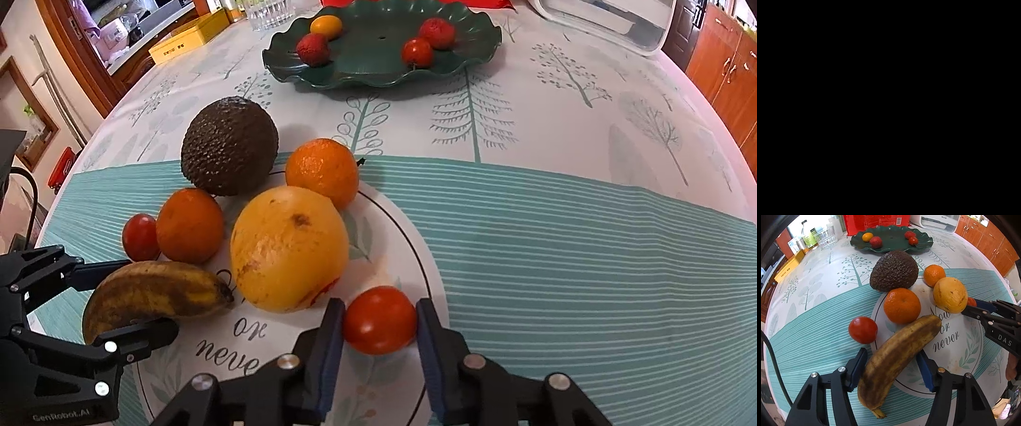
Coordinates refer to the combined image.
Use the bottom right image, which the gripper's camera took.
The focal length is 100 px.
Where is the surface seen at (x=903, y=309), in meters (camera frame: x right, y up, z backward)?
(0.014, 0.017, -0.107)

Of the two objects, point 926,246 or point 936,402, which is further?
point 926,246

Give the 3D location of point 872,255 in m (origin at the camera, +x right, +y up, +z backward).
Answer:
(-0.042, 0.165, -0.193)

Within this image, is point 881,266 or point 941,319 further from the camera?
point 941,319

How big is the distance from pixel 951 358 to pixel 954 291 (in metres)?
0.091

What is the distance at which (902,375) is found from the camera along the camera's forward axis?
11.4cm

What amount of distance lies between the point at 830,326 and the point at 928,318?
0.141m

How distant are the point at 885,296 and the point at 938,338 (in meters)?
0.100

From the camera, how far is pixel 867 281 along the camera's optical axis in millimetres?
163

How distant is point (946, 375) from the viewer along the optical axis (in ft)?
0.207

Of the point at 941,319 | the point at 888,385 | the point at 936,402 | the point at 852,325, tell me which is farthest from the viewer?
the point at 941,319

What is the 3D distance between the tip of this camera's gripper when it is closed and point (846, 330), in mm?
69

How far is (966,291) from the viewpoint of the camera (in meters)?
0.159

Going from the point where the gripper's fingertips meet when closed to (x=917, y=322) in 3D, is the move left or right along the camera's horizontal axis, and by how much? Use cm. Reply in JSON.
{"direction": "right", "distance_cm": 3.0}

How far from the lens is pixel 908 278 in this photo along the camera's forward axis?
4.56 inches

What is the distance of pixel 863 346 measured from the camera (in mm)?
127

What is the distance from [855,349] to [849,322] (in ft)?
0.133

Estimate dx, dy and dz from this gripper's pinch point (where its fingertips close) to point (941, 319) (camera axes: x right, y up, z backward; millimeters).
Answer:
(79, 44, -8)

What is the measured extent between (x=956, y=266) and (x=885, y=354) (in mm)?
275

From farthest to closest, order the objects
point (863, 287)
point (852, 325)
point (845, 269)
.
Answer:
point (845, 269) → point (863, 287) → point (852, 325)

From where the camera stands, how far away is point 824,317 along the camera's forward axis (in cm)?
14.2

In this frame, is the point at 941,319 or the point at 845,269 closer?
the point at 941,319

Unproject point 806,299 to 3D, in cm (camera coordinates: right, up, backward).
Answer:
(-18.5, 5.6, -15.7)

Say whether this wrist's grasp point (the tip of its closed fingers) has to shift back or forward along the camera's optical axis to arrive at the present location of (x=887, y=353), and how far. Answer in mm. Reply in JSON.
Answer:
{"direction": "back", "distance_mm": 42}

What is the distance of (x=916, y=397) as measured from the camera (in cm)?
10.3

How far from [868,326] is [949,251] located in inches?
13.16

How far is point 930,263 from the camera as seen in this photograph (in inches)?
7.14
